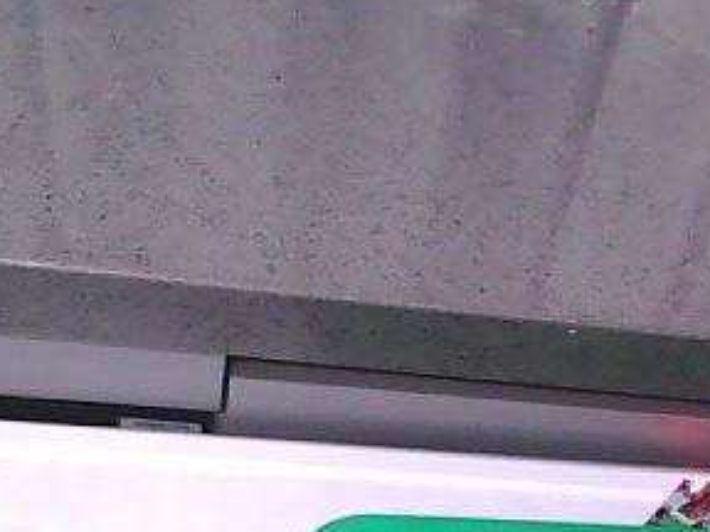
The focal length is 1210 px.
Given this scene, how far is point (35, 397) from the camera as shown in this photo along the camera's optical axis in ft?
1.93

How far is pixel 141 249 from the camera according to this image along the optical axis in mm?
554

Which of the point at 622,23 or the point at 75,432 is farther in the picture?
the point at 622,23

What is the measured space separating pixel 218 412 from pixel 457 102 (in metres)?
0.25

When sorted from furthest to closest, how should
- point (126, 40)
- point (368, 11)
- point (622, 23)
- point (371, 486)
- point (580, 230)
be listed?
point (622, 23) > point (368, 11) > point (126, 40) > point (580, 230) > point (371, 486)

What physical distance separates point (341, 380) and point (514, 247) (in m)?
0.11

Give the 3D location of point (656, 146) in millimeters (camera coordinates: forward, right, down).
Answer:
(732, 183, -73)

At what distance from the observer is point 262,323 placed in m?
0.55

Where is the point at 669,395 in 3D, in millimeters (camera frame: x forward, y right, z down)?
(614, 162, 67)

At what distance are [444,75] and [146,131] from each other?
209 millimetres

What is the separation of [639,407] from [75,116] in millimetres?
324

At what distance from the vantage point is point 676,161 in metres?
0.72

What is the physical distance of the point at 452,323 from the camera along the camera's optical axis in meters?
0.56

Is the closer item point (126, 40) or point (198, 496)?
point (198, 496)

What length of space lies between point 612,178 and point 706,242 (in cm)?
7.0

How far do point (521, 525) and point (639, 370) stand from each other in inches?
4.04

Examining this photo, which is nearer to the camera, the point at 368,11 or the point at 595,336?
the point at 595,336

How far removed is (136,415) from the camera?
0.60 meters

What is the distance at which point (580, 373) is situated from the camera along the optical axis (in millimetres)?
577

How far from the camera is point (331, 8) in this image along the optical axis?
81.9 cm

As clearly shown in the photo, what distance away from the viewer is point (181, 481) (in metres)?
0.57

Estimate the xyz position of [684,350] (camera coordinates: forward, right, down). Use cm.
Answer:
(57.2, 15.8, 4.1)

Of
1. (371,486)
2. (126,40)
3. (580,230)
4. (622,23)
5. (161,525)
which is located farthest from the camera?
(622,23)
